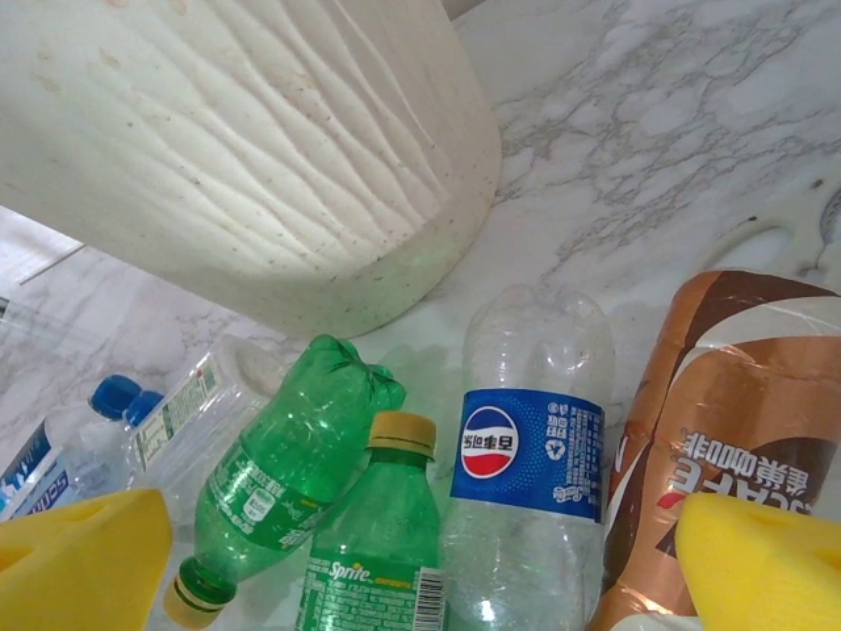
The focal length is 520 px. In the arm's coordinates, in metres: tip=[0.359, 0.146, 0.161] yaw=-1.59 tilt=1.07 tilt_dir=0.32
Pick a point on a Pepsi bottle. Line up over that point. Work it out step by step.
Pepsi bottle: at (521, 531)
Where the gripper would land: (591, 572)
Error right in the image ≈ -0.017 m
Error up in the image ≈ 0.013 m
Image right, in the arm's axes = (cos(yaw), sin(yaw)) = (cos(-1.59), sin(-1.59)) = (-0.019, -1.000)
Image up, in the arm's axes = (-sin(yaw), cos(yaw)) = (1.000, -0.019)
Move = error right × image right + error up × image up = -0.017 × (-0.019, -1.000) + 0.013 × (1.000, -0.019) = (0.013, 0.017) m
Goal = tip + move = (0.359, 0.146) + (0.013, 0.017) = (0.372, 0.163) m
Length of the move = √(0.013² + 0.017²) = 0.021 m
Lined up already (within 0.02 m)? 0.021 ≥ 0.02, so no
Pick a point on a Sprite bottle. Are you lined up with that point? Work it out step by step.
Sprite bottle: at (291, 463)
Where the gripper would land: (591, 572)
Error right in the image ≈ -0.128 m
Error up in the image ≈ 0.051 m
Image right, in the arm's axes = (cos(yaw), sin(yaw)) = (cos(-1.59), sin(-1.59)) = (-0.019, -1.000)
Image up, in the arm's axes = (-sin(yaw), cos(yaw)) = (1.000, -0.019)
Move = error right × image right + error up × image up = -0.128 × (-0.019, -1.000) + 0.051 × (1.000, -0.019) = (0.053, 0.127) m
Goal = tip + move = (0.359, 0.146) + (0.053, 0.127) = (0.412, 0.273) m
Length of the move = √(0.053² + 0.127²) = 0.138 m
Lined up (within 0.02 m)? 0.138 ≥ 0.02, so no
